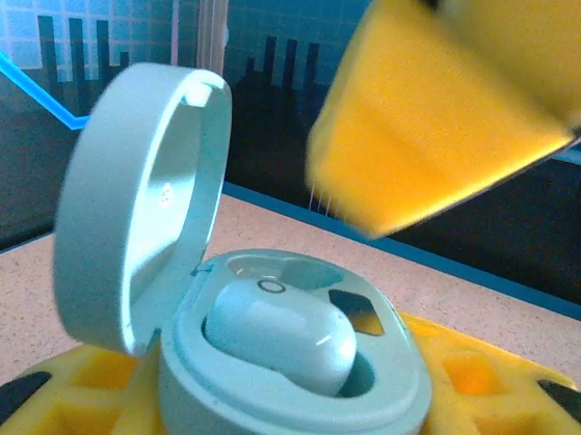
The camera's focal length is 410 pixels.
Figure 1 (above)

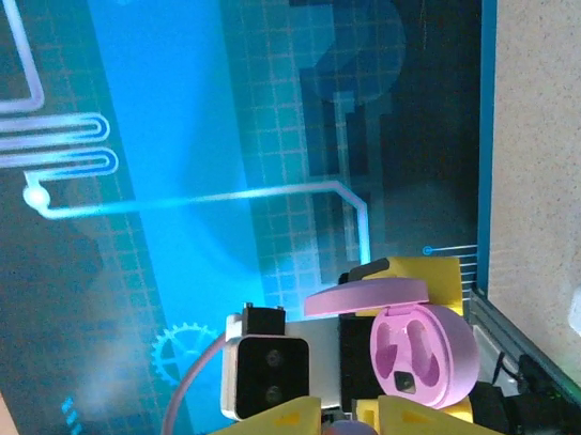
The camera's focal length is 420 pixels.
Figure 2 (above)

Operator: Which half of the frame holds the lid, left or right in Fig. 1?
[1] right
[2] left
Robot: 2
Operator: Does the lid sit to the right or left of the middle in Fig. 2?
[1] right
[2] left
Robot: 1
